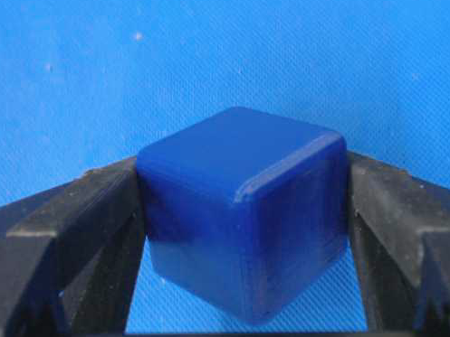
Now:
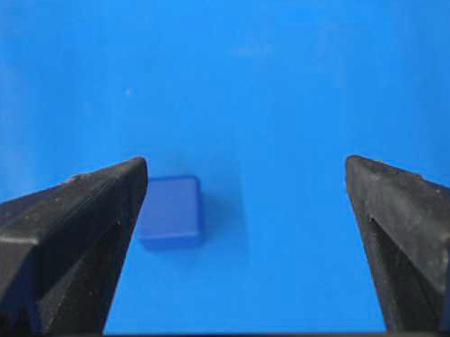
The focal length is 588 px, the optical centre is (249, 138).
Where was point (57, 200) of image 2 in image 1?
on the gripper
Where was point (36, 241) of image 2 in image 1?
on the gripper
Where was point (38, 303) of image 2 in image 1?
on the gripper
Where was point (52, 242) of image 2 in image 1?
on the gripper
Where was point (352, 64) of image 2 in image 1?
out of view
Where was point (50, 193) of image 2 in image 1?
on the gripper
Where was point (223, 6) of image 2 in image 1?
out of view
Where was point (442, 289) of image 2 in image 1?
on the gripper
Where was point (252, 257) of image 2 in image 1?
out of view
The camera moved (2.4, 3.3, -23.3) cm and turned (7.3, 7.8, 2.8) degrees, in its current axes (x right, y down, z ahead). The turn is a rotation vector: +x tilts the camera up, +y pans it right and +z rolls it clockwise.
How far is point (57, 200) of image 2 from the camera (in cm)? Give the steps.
Same point in image 1: it moves with the camera, so can't triangulate
Estimated depth ≈ 11.0 cm
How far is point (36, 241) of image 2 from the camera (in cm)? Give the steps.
Same point in image 1: it moves with the camera, so can't triangulate
Estimated depth ≈ 9.1 cm
